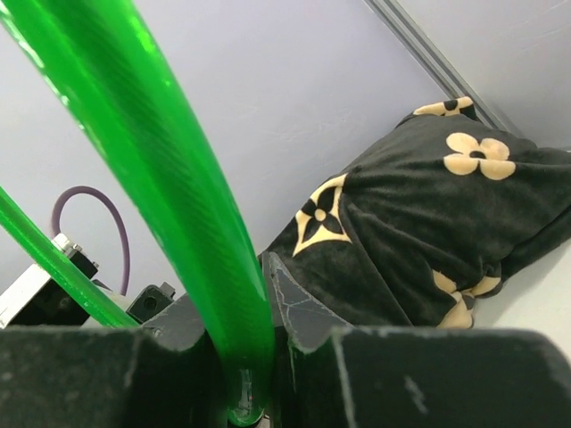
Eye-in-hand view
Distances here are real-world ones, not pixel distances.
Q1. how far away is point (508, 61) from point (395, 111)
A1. around 20.4 cm

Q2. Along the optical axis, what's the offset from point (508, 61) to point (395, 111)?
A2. around 11.5 cm

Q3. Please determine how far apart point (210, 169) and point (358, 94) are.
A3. around 78.2 cm

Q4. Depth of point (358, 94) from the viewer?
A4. around 79.1 cm

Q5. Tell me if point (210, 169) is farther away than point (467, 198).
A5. no

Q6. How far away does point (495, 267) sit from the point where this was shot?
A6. around 57.2 cm

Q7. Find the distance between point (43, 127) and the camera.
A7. around 65.7 cm

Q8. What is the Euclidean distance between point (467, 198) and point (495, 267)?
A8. around 11.0 cm

